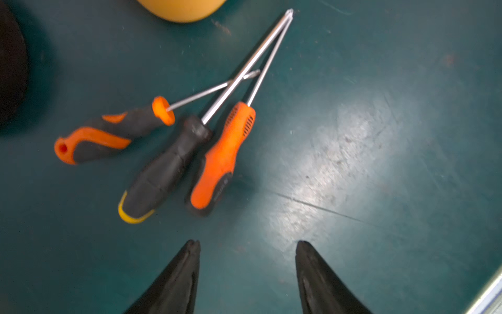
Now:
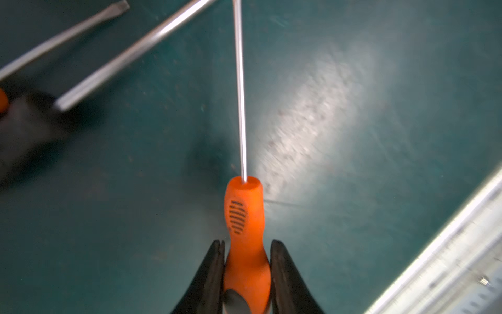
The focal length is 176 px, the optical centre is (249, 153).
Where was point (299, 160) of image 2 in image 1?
[360, 179]
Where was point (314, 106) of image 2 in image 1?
[374, 137]
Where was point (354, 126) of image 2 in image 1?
[406, 155]
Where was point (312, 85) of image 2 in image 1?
[372, 122]
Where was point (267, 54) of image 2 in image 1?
[340, 100]
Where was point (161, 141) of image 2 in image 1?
[259, 153]
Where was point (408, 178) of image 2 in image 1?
[458, 207]
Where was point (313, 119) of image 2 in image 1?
[372, 147]
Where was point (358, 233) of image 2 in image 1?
[413, 257]
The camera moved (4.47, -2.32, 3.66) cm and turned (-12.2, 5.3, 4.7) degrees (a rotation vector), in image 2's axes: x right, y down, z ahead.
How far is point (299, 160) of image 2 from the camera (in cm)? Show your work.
Same point in image 1: (360, 179)
Lens distortion: small
With the camera's turn undone = (360, 179) rotated by (12.2, -5.3, -4.7) degrees = (338, 133)
Disparity in x = 338 - 299 = 39 px
Pixels from centre = 338 - 249 = 89 px
Depth = (focal length × move right - pixels from centre × move ahead) / disparity = (176 × 4.47 - 89 × 3.66) / 39 = (786.72 - 325.74) / 39 = 460.98 / 39 = 11.8 cm
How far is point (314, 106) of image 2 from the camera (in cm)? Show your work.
Same point in image 1: (374, 137)
Lens distortion: small
With the camera's turn undone = (374, 137) rotated by (12.2, -5.3, -4.7) degrees = (353, 90)
Disparity in x = 353 - 314 = 39 px
Pixels from centre = 353 - 249 = 104 px
Depth = (focal length × move right - pixels from centre × move ahead) / disparity = (176 × 4.47 - 104 × 3.66) / 39 = (786.72 - 380.64) / 39 = 406.08 / 39 = 10.4 cm
